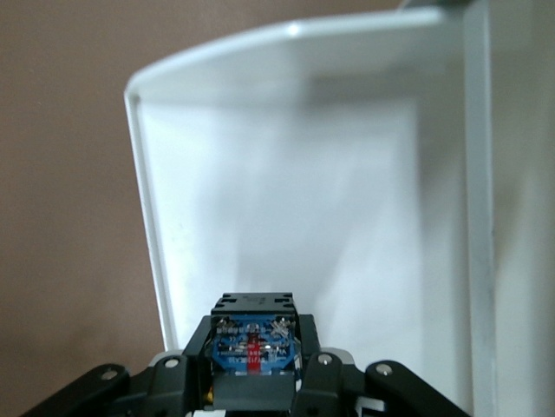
Which of point (132, 380) and point (162, 291) is the camera farther from?
point (162, 291)
Which of the tray floor at (287, 182) and point (375, 46) is the camera farther from?
tray floor at (287, 182)
Which of point (11, 206) and point (175, 68) is the camera farther from?
point (11, 206)
For this image, is point (422, 334) less than 15 inches away from the camera? Yes or no?
yes
What distance separates point (351, 108) from the camera, in inches? No need to be exact. Leave out the unit.
7
